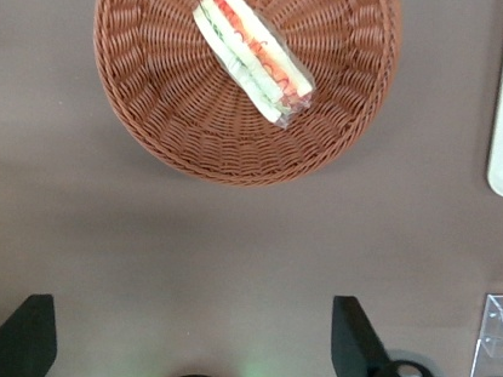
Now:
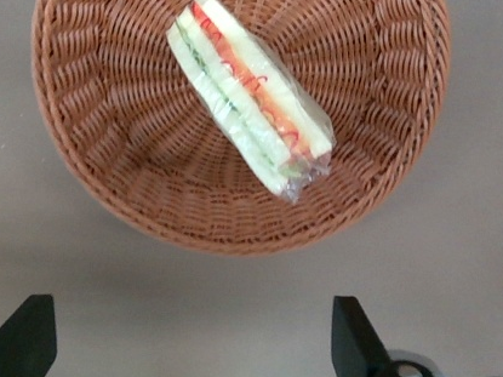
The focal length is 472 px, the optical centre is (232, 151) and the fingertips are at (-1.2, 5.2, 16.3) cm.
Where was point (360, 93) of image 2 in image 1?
[338, 62]
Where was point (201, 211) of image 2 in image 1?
[215, 153]
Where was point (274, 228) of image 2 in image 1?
[271, 165]
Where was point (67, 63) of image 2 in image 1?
[118, 34]
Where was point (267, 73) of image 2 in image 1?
[267, 39]
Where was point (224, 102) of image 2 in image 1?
[236, 60]
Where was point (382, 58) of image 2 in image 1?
[353, 35]
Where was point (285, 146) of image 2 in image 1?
[279, 88]
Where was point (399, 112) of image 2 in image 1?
[366, 74]
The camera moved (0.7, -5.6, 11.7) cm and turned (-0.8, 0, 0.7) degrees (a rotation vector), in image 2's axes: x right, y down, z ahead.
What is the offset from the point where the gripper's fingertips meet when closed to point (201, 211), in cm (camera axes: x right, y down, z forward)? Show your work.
Match in image 1: (215, 153)
Lens distortion: small
Corrected for the turn = (215, 153) rotated by (0.8, 0, -0.7) degrees = (215, 147)
Shift in y = 147 - 211 = -64 px
Pixels from centre = 147 - 151 = -4 px
Depth = (focal length * move down - pixels from centre * move ahead) / shift = (472 * (-5.6) - (-4) * 11.7) / (-64) = (-2643.2 - (-46.8)) / (-64) = -2596.4 / (-64) = 40.6 cm
Right of the camera = (x - centre x) * depth / focal length = (201 - 232) * 40.6 / 472 = -2.7 cm
Down from the camera = (y - centre y) * depth / focal length = (211 - 151) * 40.6 / 472 = 5.2 cm
Offset = (right, down, depth) - fingertips = (-2.7, 5.2, 40.6) - (-1.2, 5.2, 16.3) = (-1.5, 0.0, 24.3) cm
Between the fingers? no
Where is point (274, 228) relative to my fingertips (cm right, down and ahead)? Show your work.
Match in image 1: (271, 165)
Lens distortion: small
Corrected for the turn = (271, 165) rotated by (0.8, 0, -0.7) degrees = (271, 158)
Shift in y = 158 - 228 = -70 px
Pixels from centre = 158 - 151 = 7 px
Depth = (focal length * move down - pixels from centre * move ahead) / shift = (472 * (-5.6) - 7 * 11.7) / (-70) = (-2643.2 - 81.9) / (-70) = -2725.1 / (-70) = 38.9 cm
Right of the camera = (x - centre x) * depth / focal length = (274 - 232) * 38.9 / 472 = 3.5 cm
Down from the camera = (y - centre y) * depth / focal length = (228 - 151) * 38.9 / 472 = 6.3 cm
Offset = (right, down, depth) - fingertips = (3.5, 6.3, 38.9) - (-1.2, 5.2, 16.3) = (4.7, 1.1, 22.6) cm
Between the fingers? no
